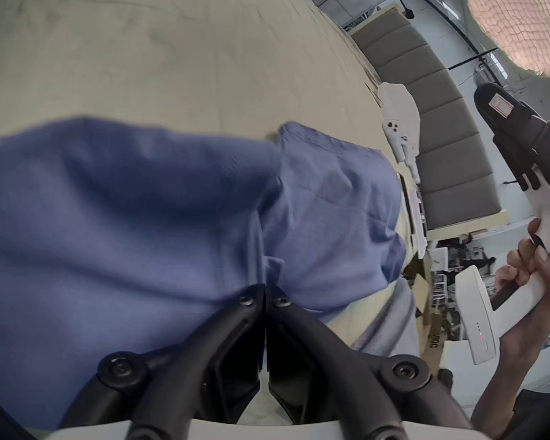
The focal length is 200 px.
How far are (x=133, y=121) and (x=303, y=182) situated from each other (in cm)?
12.3

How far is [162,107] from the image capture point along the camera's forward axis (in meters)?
0.103

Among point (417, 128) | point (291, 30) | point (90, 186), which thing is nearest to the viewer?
point (90, 186)

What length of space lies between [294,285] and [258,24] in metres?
0.336

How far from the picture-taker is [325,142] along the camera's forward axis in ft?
0.595

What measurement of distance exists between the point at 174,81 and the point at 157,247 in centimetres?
11.5

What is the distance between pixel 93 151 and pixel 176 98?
0.230 ft

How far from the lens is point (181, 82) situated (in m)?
0.113

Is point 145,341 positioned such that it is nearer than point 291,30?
Yes

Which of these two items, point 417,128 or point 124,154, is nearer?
point 124,154

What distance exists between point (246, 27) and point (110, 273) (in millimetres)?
297

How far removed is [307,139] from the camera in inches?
6.64

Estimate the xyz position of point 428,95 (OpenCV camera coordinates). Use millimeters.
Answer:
(664, -506, 579)

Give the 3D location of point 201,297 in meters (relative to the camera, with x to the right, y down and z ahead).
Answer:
(-0.039, 0.043, 0.101)

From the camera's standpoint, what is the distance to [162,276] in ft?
0.297

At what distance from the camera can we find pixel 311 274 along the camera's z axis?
0.139m

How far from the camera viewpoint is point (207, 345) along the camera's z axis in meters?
0.061

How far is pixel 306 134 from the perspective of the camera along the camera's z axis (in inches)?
6.76

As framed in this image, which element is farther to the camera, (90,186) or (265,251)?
(265,251)

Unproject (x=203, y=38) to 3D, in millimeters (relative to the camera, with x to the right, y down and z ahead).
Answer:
(-68, -172, 131)

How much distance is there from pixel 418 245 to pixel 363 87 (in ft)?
1.645

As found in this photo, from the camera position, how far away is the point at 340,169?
0.170 m

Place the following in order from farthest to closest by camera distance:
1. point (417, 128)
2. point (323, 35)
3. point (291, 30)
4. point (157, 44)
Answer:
point (417, 128) > point (323, 35) > point (291, 30) > point (157, 44)
